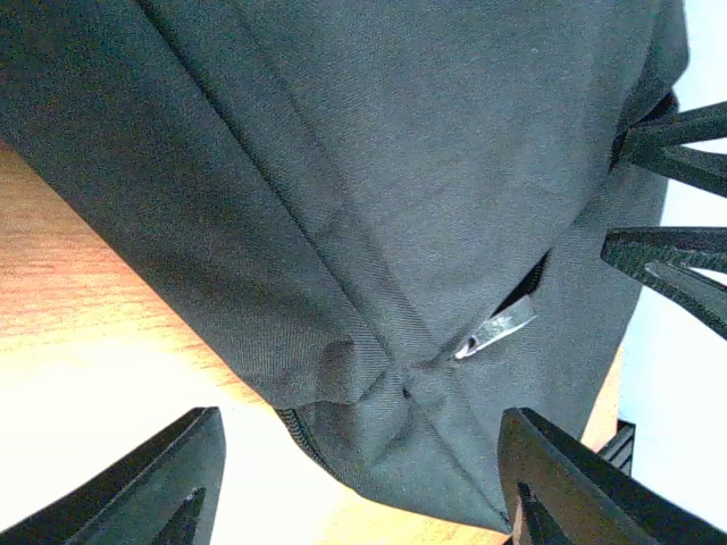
Compared with the spot at pixel [34, 491], is the spot at pixel [717, 360] farther from the camera? True or false?
true
What is the distance between the camera and the spot at pixel [166, 467]?
0.072 m
Measure the straight-line distance from the spot at pixel [717, 360] to the spot at pixel [34, 491].
0.709 m
Distance of the spot at pixel [678, 471] from the lens?
0.607 m
What's the spatial distance between the spot at pixel [694, 122] and the spot at pixel [678, 471]?
0.635 m
Which one is more distant from the lens: the spot at pixel [156, 355] or the spot at pixel [24, 452]?
the spot at pixel [156, 355]
The spot at pixel [156, 355] is how far from the spot at pixel [24, 452]?
0.046 m
For this image, is the spot at pixel [694, 122] less than 0.11 m away from the camera? True or false?
false
